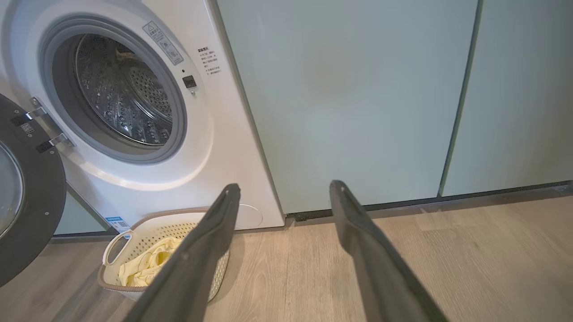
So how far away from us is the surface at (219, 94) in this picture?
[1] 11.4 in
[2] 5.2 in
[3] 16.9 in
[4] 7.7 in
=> [3]
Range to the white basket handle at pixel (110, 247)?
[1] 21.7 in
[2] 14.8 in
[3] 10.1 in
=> [1]
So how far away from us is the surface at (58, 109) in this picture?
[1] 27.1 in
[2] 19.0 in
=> [2]
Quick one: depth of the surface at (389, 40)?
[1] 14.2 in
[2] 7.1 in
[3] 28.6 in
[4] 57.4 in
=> [1]
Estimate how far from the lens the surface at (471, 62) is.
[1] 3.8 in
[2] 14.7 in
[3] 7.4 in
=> [2]
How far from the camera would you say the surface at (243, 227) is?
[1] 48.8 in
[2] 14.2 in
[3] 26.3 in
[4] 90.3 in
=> [3]
